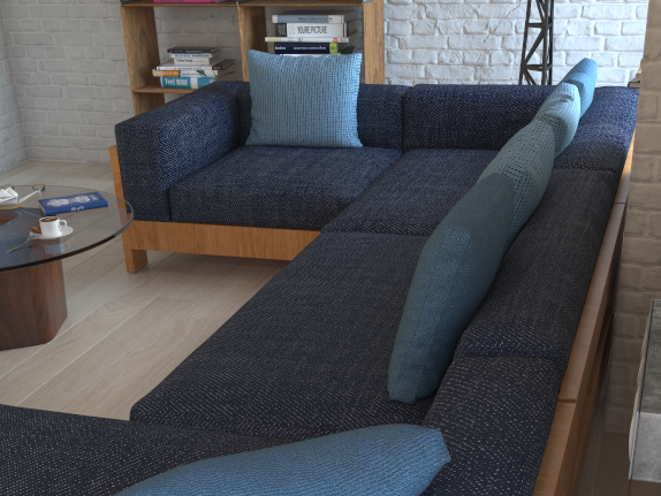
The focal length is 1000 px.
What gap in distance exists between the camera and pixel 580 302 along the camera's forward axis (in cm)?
231

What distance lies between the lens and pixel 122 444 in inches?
82.6

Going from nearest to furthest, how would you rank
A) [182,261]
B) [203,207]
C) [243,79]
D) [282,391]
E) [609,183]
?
[282,391] → [609,183] → [203,207] → [182,261] → [243,79]

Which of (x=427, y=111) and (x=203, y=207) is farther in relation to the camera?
(x=427, y=111)

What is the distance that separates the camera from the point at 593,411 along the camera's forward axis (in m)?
2.75

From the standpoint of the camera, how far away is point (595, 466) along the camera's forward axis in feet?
8.98

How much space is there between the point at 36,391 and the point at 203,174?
52.0 inches

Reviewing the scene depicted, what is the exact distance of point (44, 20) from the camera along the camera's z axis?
624 centimetres

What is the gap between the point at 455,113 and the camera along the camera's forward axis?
4592mm

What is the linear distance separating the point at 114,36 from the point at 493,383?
15.7ft

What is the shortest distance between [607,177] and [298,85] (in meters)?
1.84

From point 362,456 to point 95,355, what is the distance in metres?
2.34

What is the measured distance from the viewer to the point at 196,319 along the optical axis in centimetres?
391

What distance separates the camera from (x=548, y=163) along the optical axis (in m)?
2.99

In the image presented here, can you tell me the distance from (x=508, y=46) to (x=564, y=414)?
3.80 metres

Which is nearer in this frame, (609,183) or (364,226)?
(609,183)

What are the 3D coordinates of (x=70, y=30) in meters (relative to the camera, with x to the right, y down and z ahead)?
(-1.49, -1.21, 6.21)

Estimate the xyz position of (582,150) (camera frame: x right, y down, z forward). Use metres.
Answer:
(0.83, -0.31, 3.43)

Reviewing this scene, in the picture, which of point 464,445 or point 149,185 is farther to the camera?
point 149,185

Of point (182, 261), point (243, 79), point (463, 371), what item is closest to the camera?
point (463, 371)

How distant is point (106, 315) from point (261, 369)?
1729mm

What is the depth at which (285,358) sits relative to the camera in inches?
97.2

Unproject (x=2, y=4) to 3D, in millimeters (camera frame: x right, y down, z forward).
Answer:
(-1896, -1374, 6298)
